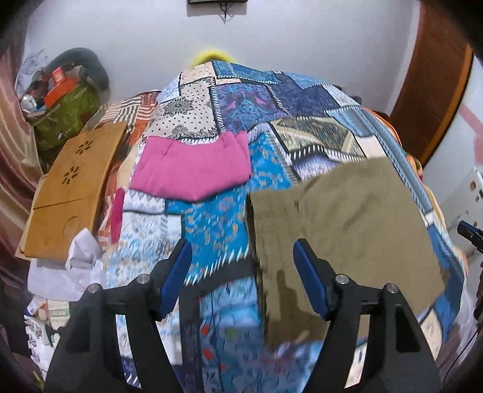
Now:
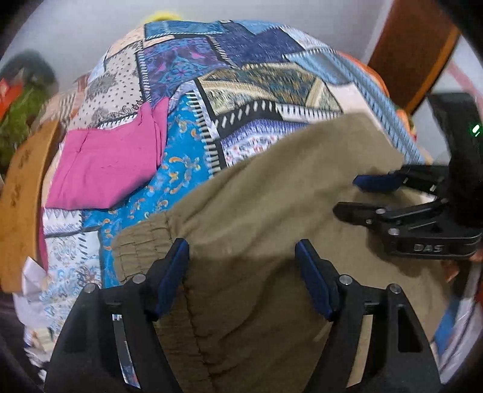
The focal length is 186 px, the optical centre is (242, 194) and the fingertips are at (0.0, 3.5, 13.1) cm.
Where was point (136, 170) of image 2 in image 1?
[229, 176]
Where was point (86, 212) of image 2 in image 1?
[169, 201]
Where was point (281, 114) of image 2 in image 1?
[327, 155]
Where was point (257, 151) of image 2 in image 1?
[318, 174]
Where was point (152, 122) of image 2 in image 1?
[239, 147]
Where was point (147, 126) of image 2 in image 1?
[235, 148]
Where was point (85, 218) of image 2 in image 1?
[168, 205]
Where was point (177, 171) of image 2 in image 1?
[265, 180]
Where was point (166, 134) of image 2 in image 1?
[250, 156]
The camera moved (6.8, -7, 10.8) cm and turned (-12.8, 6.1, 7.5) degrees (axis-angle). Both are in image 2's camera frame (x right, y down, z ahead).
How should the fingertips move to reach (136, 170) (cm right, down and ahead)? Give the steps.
Match in image 1: (229, 176)
Lens distortion: too large to triangulate
Depth ~ 20.6 cm
Right of the camera ~ -13.4 cm
Down from the camera ~ -3.0 cm
Offset = (right, down, depth) - fingertips = (-13.4, -3.0, 20.6) - (0.0, 3.5, 13.1) = (-13.4, -6.5, 7.5) cm
Between the fingers? no
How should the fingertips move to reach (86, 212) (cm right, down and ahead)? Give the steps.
Match in image 1: (169, 201)
Lens distortion: too large to triangulate
Depth ~ 21.4 cm
Right of the camera ~ -24.6 cm
Down from the camera ~ 2.9 cm
Offset = (right, down, depth) - fingertips = (-24.6, 2.9, 21.4) - (0.0, 3.5, 13.1) = (-24.6, -0.6, 8.3) cm
Between the fingers? no
